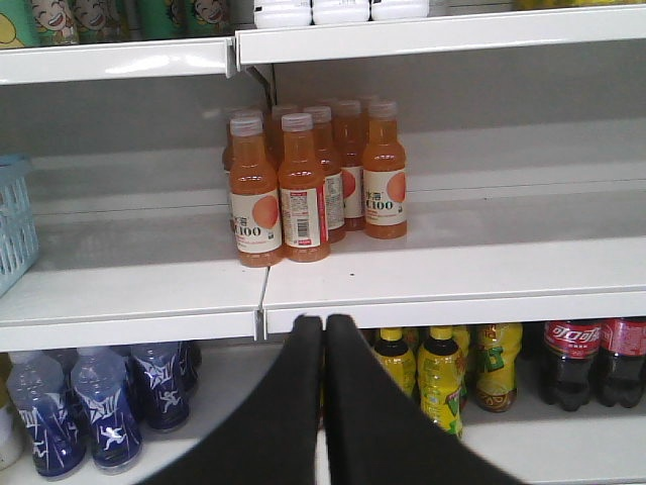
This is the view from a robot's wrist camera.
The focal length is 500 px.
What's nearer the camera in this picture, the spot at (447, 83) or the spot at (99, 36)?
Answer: spot at (99, 36)
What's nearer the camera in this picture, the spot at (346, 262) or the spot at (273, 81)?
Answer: spot at (346, 262)
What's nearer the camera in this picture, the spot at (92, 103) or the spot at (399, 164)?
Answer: spot at (399, 164)
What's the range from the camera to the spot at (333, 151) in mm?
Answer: 702
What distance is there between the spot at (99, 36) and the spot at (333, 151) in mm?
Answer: 338
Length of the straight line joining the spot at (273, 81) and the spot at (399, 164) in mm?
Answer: 271
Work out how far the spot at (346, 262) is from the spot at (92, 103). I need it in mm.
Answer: 511
